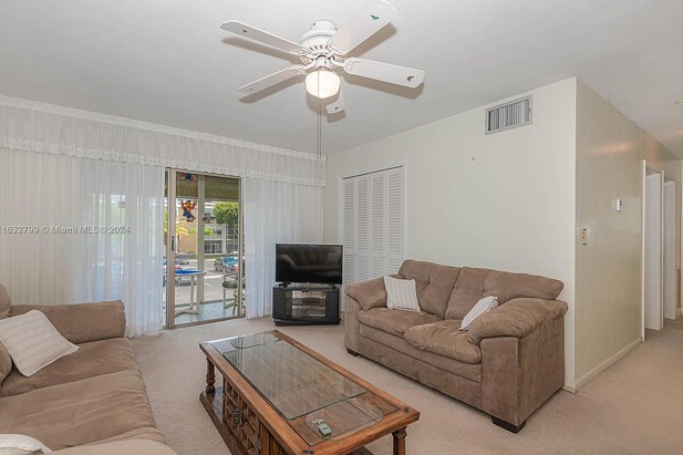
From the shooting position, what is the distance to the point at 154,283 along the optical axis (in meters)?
4.04

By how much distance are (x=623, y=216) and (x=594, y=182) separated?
2.89 feet

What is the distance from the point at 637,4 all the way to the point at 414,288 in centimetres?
271

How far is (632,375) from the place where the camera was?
298cm

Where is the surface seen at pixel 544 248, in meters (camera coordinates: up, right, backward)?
(-0.19, 1.79, -2.91)

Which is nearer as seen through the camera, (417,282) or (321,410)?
(321,410)

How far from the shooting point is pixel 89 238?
365 cm

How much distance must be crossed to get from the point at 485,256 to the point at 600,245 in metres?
1.00

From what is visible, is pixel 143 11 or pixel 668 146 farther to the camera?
pixel 668 146

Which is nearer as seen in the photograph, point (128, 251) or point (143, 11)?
point (143, 11)

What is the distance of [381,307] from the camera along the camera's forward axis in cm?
345

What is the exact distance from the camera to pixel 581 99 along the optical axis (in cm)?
281

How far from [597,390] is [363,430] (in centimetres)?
239

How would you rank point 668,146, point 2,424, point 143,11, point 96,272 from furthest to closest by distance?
point 668,146, point 96,272, point 143,11, point 2,424

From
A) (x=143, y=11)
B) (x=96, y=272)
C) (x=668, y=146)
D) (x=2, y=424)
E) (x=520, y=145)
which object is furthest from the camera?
(x=668, y=146)

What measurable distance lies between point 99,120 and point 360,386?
396 cm

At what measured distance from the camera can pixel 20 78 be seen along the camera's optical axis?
2.86m

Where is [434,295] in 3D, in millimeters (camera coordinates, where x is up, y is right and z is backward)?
(-697, 960, -3390)

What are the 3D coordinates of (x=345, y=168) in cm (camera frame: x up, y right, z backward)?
(93, 7, -526)

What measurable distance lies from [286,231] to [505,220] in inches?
126

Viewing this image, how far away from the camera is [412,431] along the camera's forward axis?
215 cm

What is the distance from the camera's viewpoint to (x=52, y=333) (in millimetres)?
2238

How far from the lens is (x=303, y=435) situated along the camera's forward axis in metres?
1.44
